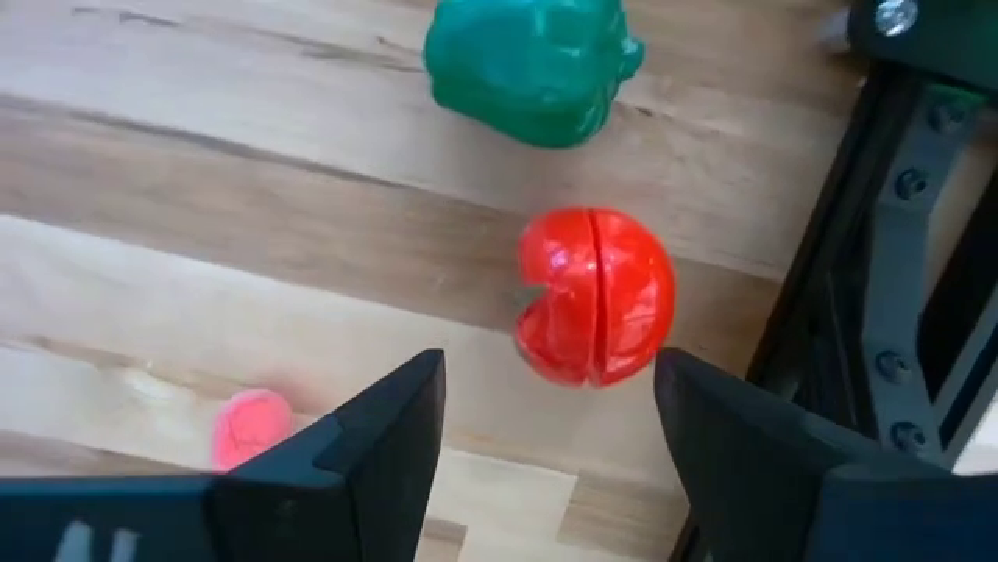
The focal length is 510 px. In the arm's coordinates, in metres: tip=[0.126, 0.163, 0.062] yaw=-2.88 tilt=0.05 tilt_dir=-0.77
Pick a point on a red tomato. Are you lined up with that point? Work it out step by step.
Red tomato: at (594, 325)
Spot straight below the gripper: (552, 322)
Error right in the picture: about 0.011 m
Error up in the picture: about 0.000 m
Picture right, in the arm's axes = (cos(yaw), sin(yaw)) = (cos(-2.88), sin(-2.88)) = (-0.966, -0.259)
Picture up, in the arm's axes = (-sin(yaw), cos(yaw)) = (0.259, -0.966)
Move = error right * picture right + error up * picture up = 0.011 * (-0.966, -0.259) + 0.000 * (0.259, -0.966) = (-0.011, -0.003) m
New position = tip + move = (0.126, 0.163) + (-0.011, -0.003) = (0.115, 0.160) m
Length of the move = sqrt((-0.011)^2 + (-0.003)^2) = 0.011 m
Lined up (within 0.02 m)? 0.011 < 0.02, so yes
